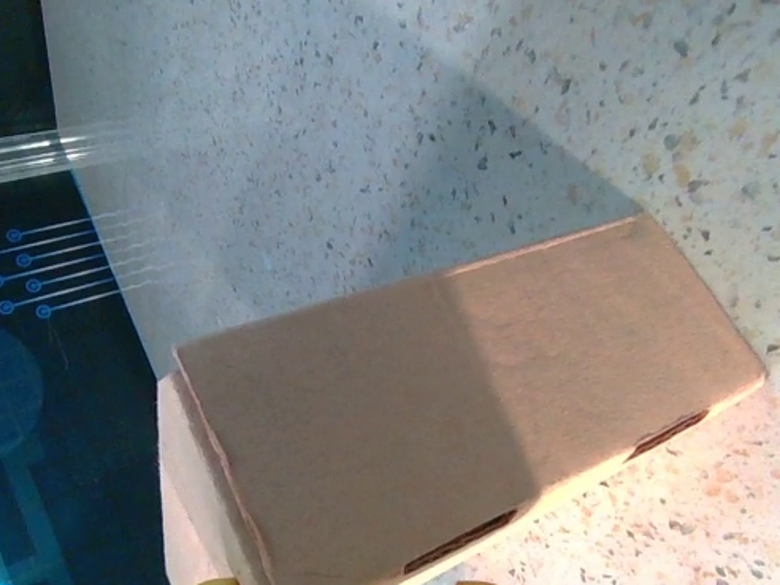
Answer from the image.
true width of the paper box: 4.1 cm
camera range to the paper box: 9.2 cm
